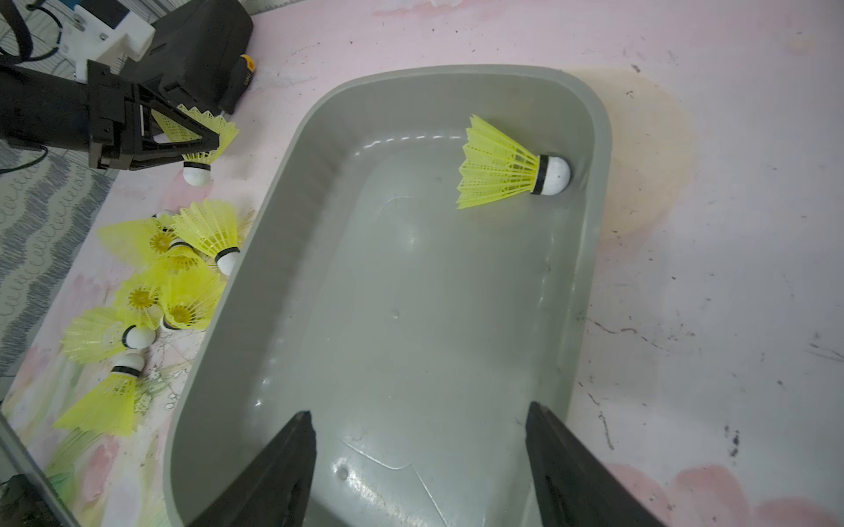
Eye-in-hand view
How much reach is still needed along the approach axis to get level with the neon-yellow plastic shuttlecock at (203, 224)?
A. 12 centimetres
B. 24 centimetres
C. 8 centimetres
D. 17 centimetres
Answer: B. 24 centimetres
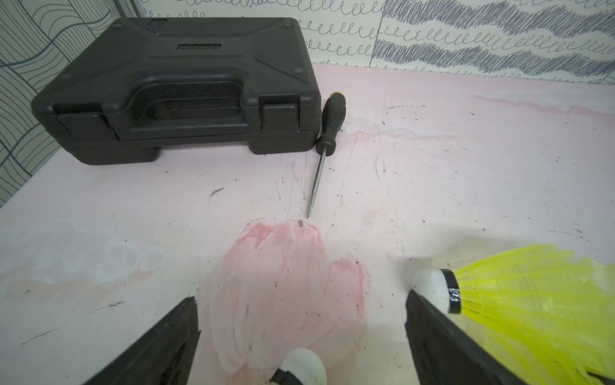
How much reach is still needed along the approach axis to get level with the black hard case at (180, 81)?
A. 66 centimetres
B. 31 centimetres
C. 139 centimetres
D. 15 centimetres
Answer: D. 15 centimetres
